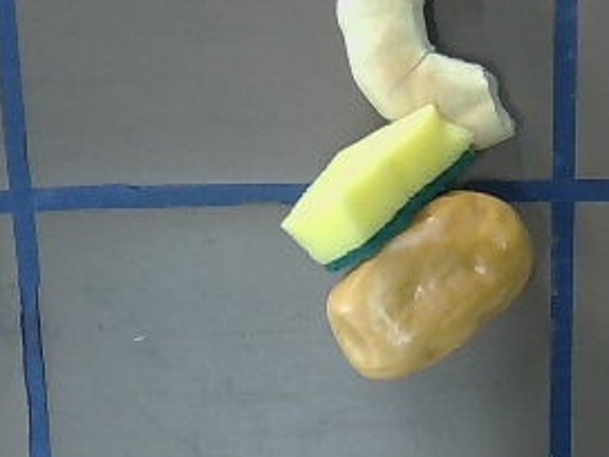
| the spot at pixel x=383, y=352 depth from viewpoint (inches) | 16.5 |
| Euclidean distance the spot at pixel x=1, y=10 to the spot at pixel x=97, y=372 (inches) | 6.4 |
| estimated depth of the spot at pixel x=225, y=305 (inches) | 18.4 |
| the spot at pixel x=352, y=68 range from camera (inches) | 18.0 |
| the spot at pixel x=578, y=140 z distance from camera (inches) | 17.5 |
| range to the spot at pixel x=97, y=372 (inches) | 18.7 |
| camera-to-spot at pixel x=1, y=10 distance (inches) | 18.8 |
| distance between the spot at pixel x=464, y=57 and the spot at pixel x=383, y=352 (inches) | 5.2 |
